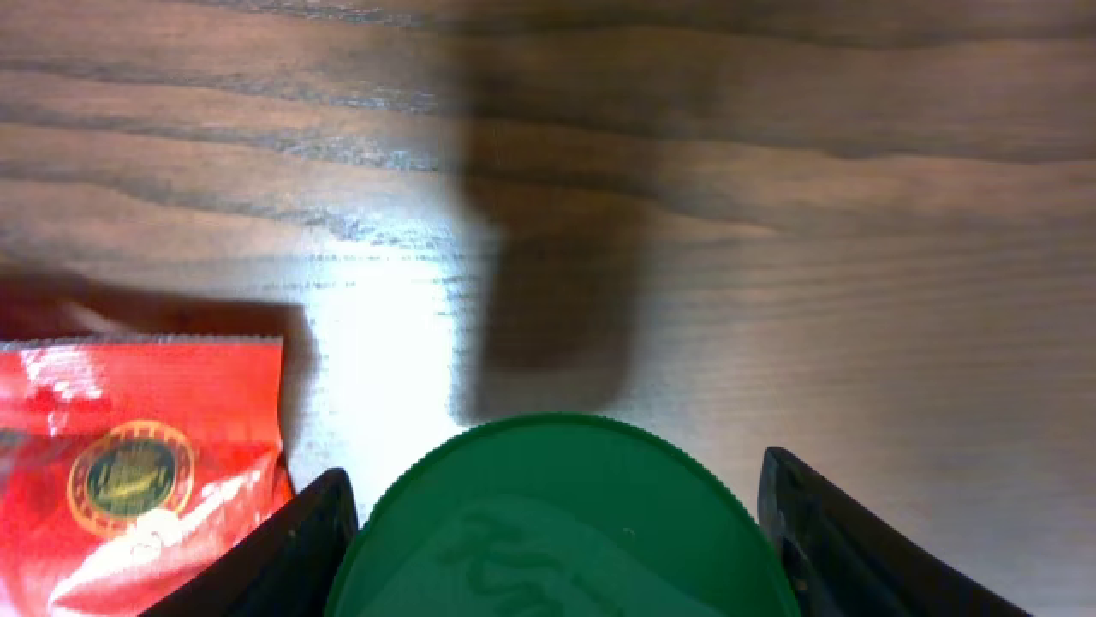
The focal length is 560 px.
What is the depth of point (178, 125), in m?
0.130
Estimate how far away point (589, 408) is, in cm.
17.0
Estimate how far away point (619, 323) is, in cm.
15.9
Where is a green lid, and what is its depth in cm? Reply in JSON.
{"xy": [557, 516], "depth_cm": 7.1}
